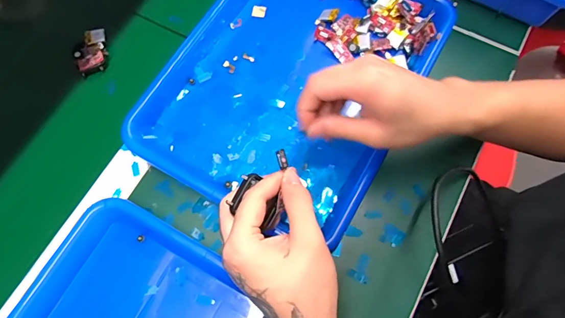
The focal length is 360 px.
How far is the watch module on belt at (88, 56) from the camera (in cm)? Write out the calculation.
Edges: (87, 30), (87, 77)
Actual size ~ 5.6 cm
Apparent size = 77 - 30 = 47 px
Depth = focal length * actual size / apparent size = 360 * 5.6 / 47 = 42.9 cm
